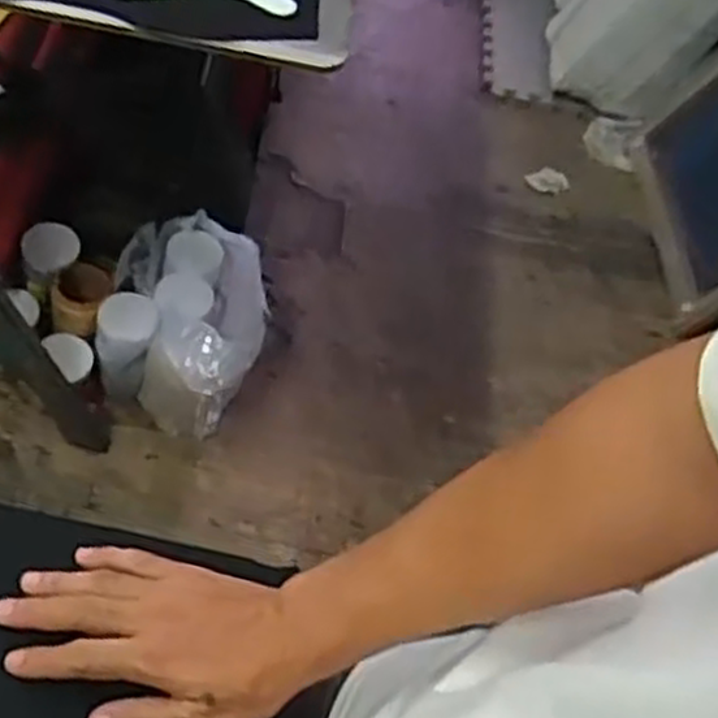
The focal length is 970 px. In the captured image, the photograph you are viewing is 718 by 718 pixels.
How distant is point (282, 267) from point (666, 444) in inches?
54.73

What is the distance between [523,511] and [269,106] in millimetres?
1528

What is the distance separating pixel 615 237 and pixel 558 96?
35.9 cm

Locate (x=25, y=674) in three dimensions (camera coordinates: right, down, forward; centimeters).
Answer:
(-19.0, 18.0, 53.4)

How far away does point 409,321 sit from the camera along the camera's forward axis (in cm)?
176.2

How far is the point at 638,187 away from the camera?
2.104 m

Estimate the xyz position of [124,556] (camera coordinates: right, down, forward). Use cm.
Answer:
(-14.5, 12.1, 58.5)

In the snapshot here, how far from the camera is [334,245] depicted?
184.0 centimetres

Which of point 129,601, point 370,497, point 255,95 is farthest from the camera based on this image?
point 255,95

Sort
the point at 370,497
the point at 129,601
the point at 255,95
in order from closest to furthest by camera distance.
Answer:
the point at 129,601
the point at 370,497
the point at 255,95

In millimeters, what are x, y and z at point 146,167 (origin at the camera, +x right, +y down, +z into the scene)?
(-401, -363, 1771)

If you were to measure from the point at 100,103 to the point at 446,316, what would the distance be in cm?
73.0

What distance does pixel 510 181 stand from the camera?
6.693 feet

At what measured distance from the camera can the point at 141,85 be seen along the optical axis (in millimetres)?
1621

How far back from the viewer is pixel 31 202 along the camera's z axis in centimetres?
179.6

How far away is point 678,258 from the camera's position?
191.1 cm

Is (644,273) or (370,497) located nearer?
(370,497)

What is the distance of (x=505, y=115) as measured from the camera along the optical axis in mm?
2079

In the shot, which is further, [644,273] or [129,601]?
[644,273]

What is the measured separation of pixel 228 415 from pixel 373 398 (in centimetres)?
24.4

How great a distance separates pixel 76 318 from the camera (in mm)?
1447

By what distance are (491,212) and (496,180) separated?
0.087 metres
